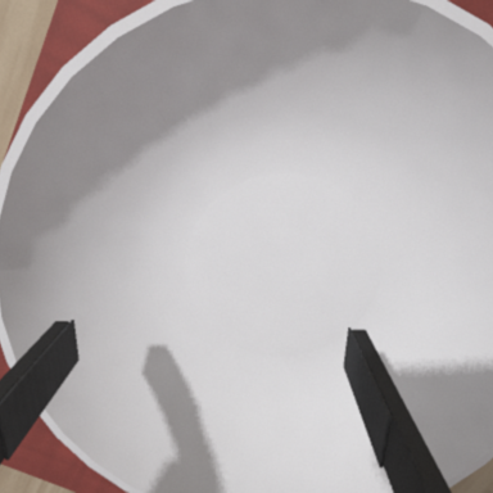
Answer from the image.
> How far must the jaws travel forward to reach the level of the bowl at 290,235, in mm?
About 43 millimetres, forward only.
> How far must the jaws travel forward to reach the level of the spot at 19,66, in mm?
About 49 millimetres, forward only.
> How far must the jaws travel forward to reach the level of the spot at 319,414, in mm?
About 34 millimetres, forward only.
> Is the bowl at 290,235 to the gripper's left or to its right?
Right, judging by the image.
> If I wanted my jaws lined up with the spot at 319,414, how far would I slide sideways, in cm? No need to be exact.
About 4 centimetres right, I think.
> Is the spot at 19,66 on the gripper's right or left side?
I'm going with left.
